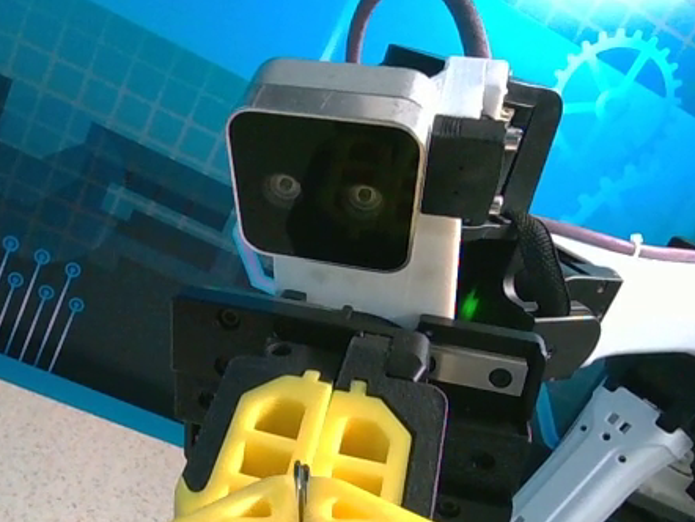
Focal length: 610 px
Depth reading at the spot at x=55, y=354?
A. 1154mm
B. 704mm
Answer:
B
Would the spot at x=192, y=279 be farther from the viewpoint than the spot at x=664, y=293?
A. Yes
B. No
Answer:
A
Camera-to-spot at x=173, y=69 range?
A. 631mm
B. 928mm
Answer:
A
